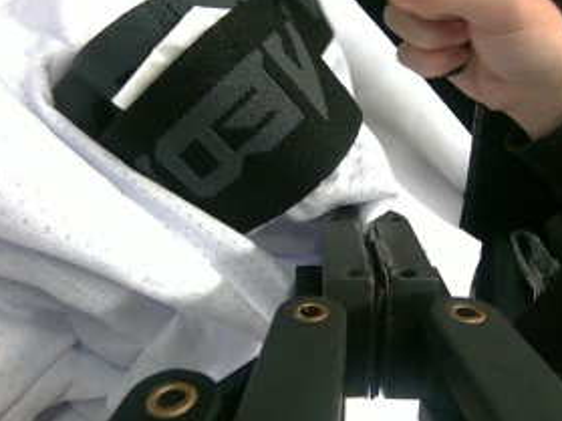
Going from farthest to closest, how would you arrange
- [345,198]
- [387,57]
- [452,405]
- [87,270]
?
1. [387,57]
2. [345,198]
3. [87,270]
4. [452,405]

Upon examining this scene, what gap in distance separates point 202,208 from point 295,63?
35mm

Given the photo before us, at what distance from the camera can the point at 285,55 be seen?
0.266ft

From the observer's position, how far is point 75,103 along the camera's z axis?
3.27 inches

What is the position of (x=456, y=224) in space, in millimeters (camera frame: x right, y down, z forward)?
(120, 10, 289)

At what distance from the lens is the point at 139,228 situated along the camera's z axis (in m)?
0.083

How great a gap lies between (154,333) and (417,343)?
57 mm

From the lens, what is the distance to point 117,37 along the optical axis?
0.265ft

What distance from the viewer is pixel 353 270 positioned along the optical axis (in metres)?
0.081

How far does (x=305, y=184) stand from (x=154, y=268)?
3.4cm

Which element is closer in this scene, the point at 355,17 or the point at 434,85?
the point at 355,17

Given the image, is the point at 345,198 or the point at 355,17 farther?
the point at 355,17

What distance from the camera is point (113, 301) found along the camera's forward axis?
0.291 feet

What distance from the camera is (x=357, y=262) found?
84 mm

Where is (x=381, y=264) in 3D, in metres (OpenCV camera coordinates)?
(0.020, 0.011, 0.086)

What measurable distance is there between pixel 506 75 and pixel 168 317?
21.9 centimetres

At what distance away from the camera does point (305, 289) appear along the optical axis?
0.287 feet

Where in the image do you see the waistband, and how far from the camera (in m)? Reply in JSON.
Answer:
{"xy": [238, 125], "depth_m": 0.084}
